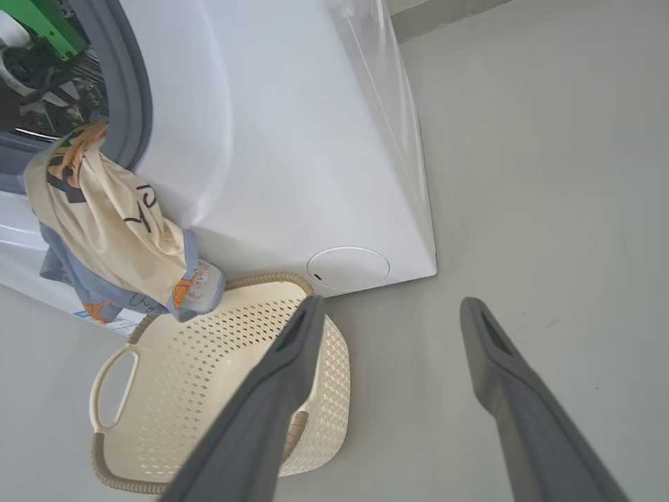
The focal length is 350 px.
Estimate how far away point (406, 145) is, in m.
0.377
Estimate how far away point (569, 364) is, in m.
0.362
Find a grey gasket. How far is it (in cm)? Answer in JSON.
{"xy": [125, 90], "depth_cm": 25.3}
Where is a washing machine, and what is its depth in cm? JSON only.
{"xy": [271, 139], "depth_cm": 27.8}
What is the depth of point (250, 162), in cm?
29.6
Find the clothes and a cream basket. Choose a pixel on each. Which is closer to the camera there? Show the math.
Clothes: pixel (117, 236), depth ≈ 31.6 cm
Cream basket: pixel (214, 377), depth ≈ 49.8 cm
Compare the depths: 31.6 < 49.8
Answer: clothes
